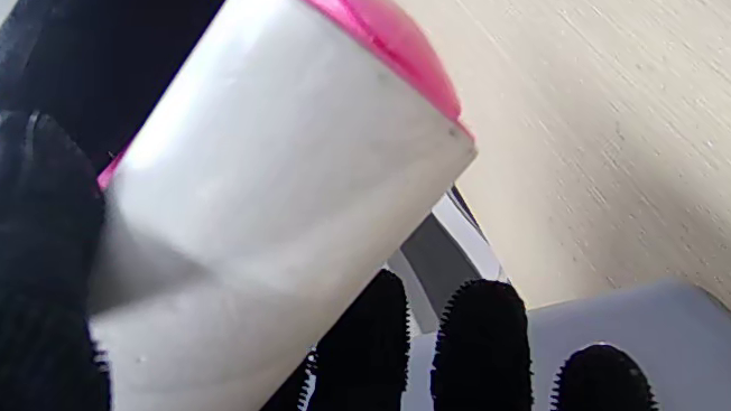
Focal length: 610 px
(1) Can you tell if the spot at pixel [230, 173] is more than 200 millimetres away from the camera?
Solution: no
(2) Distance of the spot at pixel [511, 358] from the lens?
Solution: around 126 millimetres
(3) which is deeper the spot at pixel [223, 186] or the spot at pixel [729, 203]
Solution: the spot at pixel [729, 203]
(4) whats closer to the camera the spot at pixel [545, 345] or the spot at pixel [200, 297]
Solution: the spot at pixel [200, 297]
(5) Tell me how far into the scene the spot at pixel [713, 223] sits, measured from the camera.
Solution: around 292 millimetres
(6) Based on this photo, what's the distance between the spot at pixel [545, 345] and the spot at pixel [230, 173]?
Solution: around 237 millimetres
